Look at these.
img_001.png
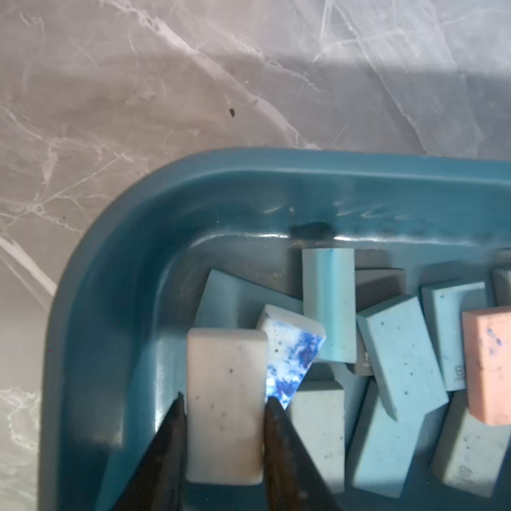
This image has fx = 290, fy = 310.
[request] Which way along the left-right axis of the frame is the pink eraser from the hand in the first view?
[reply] right
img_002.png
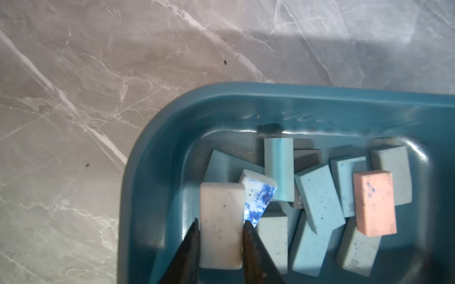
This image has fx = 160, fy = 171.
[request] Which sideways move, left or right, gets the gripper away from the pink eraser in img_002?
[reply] left
